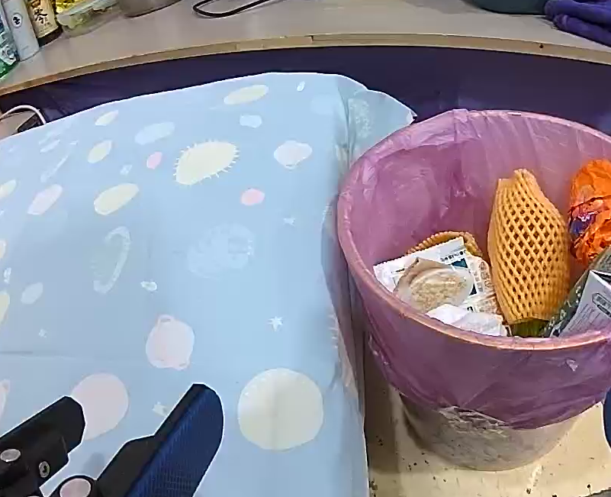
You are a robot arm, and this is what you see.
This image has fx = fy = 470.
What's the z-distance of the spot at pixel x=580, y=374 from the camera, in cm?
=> 21.1
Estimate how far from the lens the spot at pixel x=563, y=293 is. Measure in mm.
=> 323
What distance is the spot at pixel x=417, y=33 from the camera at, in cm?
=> 51.0
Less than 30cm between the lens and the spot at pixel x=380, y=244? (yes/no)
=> no
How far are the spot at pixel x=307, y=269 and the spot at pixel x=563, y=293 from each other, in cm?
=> 19.6
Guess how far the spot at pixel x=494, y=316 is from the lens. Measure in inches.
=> 12.9
